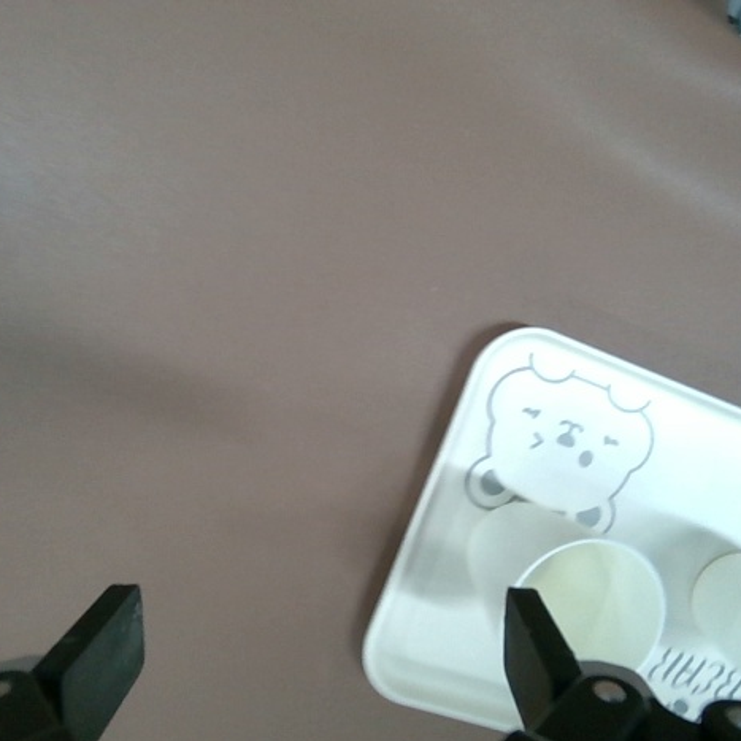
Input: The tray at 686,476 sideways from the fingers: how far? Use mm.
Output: right by 198
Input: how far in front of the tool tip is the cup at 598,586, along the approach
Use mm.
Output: 146
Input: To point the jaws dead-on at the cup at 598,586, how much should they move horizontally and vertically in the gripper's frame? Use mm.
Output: right by 132, then down by 53
